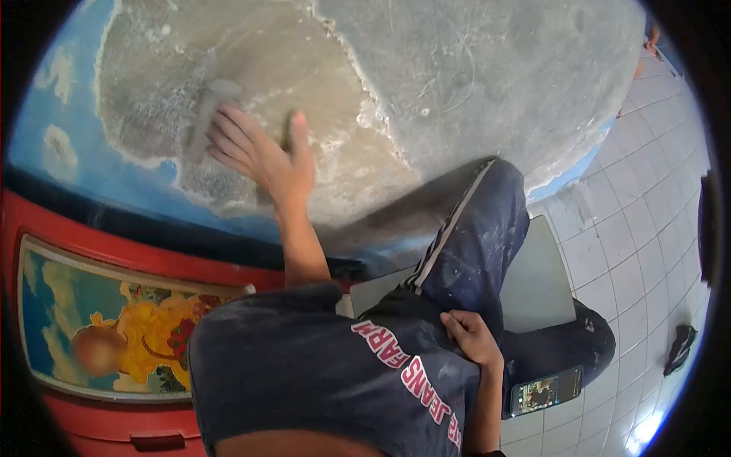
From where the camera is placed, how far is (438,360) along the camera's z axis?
0.895ft

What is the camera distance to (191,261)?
42.4cm

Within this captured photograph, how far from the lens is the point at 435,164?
0.430 m

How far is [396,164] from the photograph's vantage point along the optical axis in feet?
1.329

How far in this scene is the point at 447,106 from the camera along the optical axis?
28.1 centimetres

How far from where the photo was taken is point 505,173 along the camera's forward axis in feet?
1.259

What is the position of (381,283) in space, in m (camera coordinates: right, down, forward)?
(0.062, 0.149, 0.647)

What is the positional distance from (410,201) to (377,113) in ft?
1.044

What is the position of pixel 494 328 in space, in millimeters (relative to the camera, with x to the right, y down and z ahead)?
(258, 189, 366)

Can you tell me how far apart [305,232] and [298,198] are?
0.182 ft

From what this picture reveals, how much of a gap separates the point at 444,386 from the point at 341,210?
0.409 m

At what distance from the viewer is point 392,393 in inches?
7.64

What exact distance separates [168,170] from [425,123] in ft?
1.293

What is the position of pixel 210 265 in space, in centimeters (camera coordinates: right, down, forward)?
(-31.7, 7.6, 42.1)

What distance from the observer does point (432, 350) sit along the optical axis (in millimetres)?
280

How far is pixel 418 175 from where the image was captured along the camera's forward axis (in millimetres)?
456
